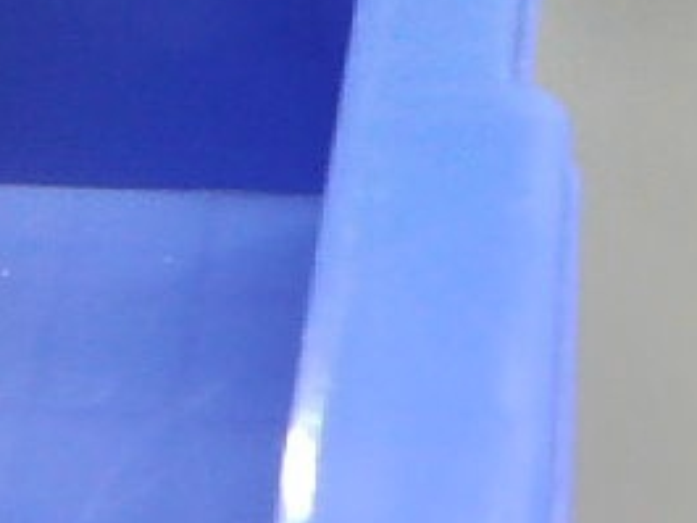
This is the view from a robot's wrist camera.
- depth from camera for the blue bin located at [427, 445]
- About 12.1 centimeters.
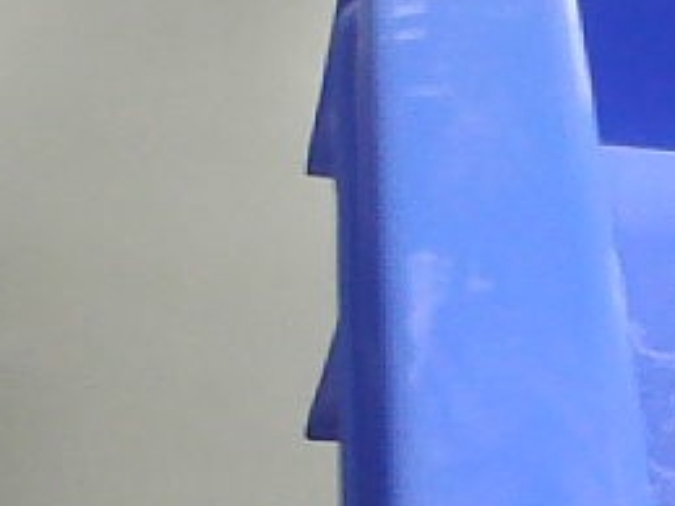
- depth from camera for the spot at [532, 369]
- About 10.4 centimeters.
